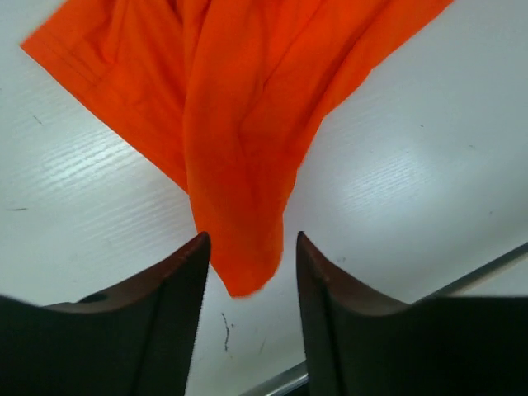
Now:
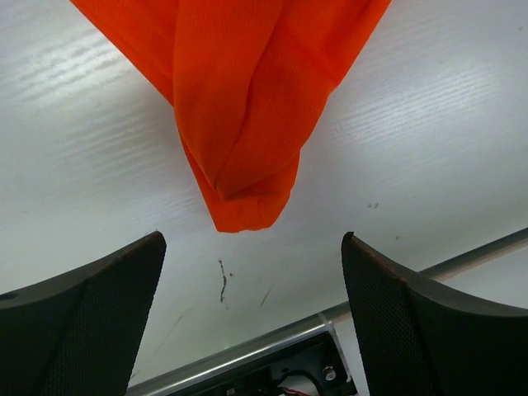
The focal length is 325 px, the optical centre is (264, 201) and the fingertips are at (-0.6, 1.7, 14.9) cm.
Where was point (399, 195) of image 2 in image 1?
[361, 250]
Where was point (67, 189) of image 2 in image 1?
[108, 261]
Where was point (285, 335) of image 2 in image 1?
[284, 380]
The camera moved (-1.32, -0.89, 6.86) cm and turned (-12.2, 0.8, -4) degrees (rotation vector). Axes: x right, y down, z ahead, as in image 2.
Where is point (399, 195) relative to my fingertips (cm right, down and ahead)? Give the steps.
In image 1: (361, 250)
Lens distortion: small
Without the rotation = (361, 250) rotated by (12.2, -0.8, 4) degrees = (354, 187)
Disparity in x = 354 - 399 = -45 px
Pixels from centre = 354 - 264 = 90 px
Depth = (focal length · move right - pixels from centre · move ahead) / disparity = (325 · (-1.32) - 90 · 6.86) / (-45) = (-429 - 617.4) / (-45) = -1046.4 / (-45) = 23.3 cm
Right of the camera = (x - centre x) · depth / focal length = (399 - 264) · 23.3 / 325 = 9.7 cm
Down from the camera = (y - centre y) · depth / focal length = (195 - 201) · 23.3 / 325 = -0.4 cm
Offset = (right, down, depth) - fingertips = (9.7, -0.4, 23.3) - (-0.6, 1.7, 14.9) = (10.3, -2.1, 8.4) cm
Between the fingers? no
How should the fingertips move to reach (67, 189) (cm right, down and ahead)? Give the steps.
In image 1: (108, 261)
Lens distortion: small
Without the rotation = (108, 261) rotated by (12.2, -0.8, 4) degrees = (103, 180)
Disparity in x = 103 - 67 = 36 px
Pixels from centre = 103 - 264 = -161 px
Depth = (focal length · move right - pixels from centre · move ahead) / disparity = (325 · (-1.32) - (-161) · 6.86) / 36 = (-429 - (-1104.46)) / 36 = 675.46 / 36 = 18.8 cm
Right of the camera = (x - centre x) · depth / focal length = (67 - 264) · 18.8 / 325 = -11.4 cm
Down from the camera = (y - centre y) · depth / focal length = (189 - 201) · 18.8 / 325 = -0.7 cm
Offset = (right, down, depth) - fingertips = (-11.4, -0.7, 18.8) - (-0.6, 1.7, 14.9) = (-10.8, -2.4, 3.9) cm
Between the fingers? no
